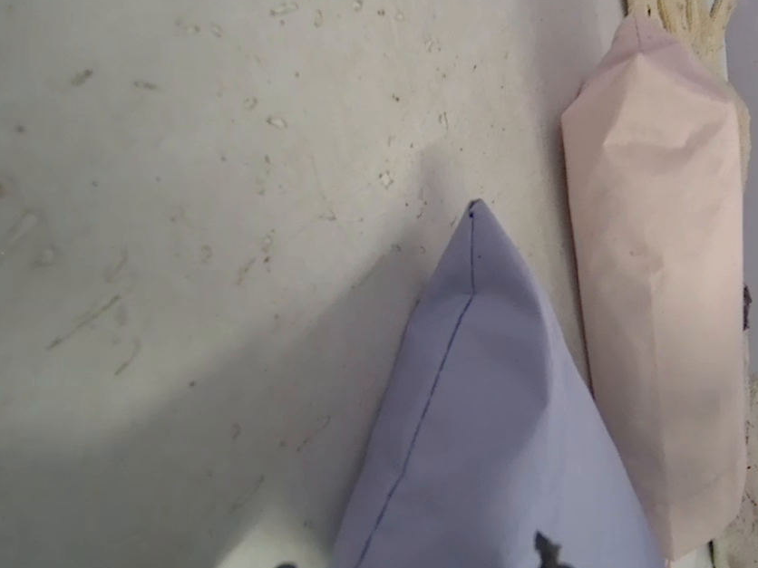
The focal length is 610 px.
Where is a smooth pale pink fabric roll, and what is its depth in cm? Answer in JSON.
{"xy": [650, 120], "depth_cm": 16.2}
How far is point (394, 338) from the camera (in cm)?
13.5
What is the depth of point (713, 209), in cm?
17.6
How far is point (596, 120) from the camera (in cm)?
17.1
